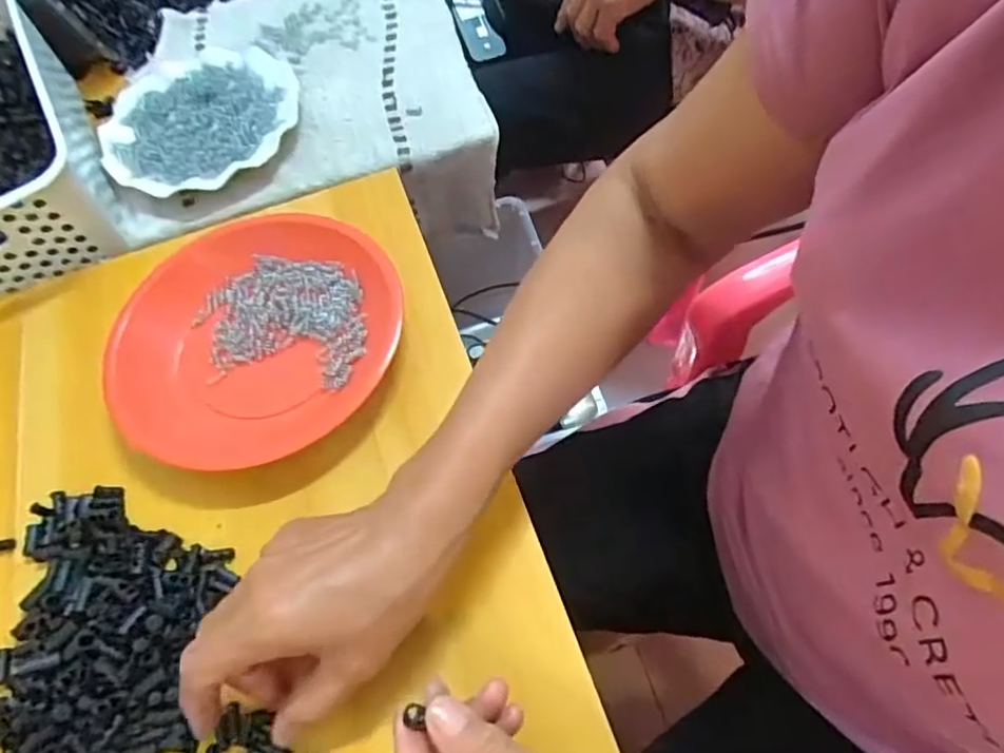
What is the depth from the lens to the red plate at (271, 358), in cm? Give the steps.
Edges: (107, 340), (401, 338)
Real size across the line of sight: about 20.0 cm
Apparent size = sqrt((401 - 107)^2 + (340 - 338)^2) = 294 px
Focal length: about 660 px
Depth = focal length * real size / apparent size = 660 * 20.0 / 294 = 44.9 cm
